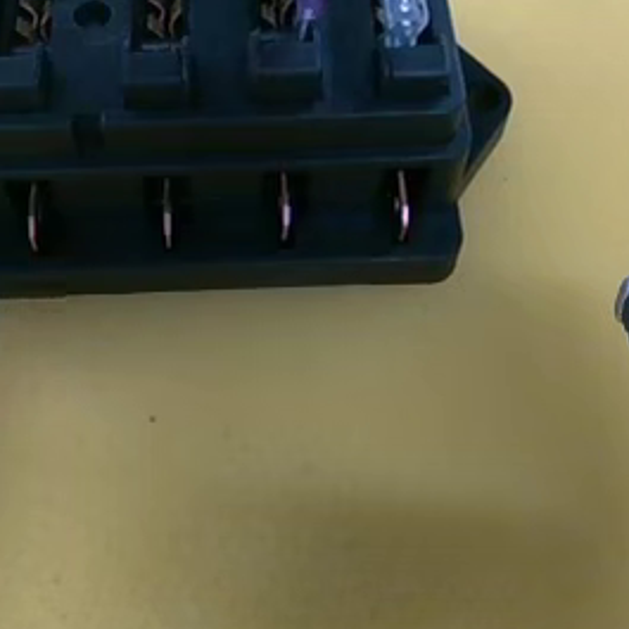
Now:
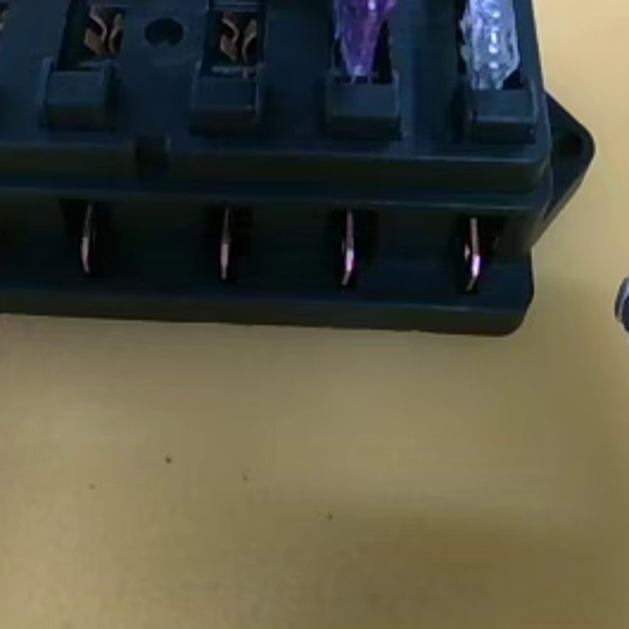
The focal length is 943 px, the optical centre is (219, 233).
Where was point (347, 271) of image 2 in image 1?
[285, 230]
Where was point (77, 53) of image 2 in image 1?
[9, 40]
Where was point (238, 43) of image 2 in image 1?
[165, 21]
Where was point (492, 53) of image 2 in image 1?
[403, 12]
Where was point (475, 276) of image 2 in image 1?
[406, 226]
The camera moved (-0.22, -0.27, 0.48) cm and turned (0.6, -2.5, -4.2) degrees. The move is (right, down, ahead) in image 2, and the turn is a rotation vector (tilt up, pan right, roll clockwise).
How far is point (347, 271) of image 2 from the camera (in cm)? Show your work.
In image 1: (285, 230)
Lens distortion: small
Without the rotation = (285, 230) rotated by (-0.6, 2.5, 4.2) degrees = (326, 246)
Parallax in y = 246 - 271 = -25 px
Pixels from centre = 246 - 233 = 13 px
Depth = (focal length * move down - pixels from centre * move ahead) / parallax = (943 * (-0.27) - 13 * 0.48) / (-25) = (-254.61 - 6.24) / (-25) = -260.85 / (-25) = 10.4 cm
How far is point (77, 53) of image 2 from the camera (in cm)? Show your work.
In image 1: (9, 40)
Lens distortion: small
Without the rotation = (9, 40) rotated by (-0.6, 2.5, 4.2) degrees = (66, 39)
Parallax in y = 39 - 53 = -14 px
Pixels from centre = 39 - 233 = -194 px
Depth = (focal length * move down - pixels from centre * move ahead) / parallax = (943 * (-0.27) - (-194) * 0.48) / (-14) = (-254.61 - (-93.12)) / (-14) = -161.49 / (-14) = 11.5 cm
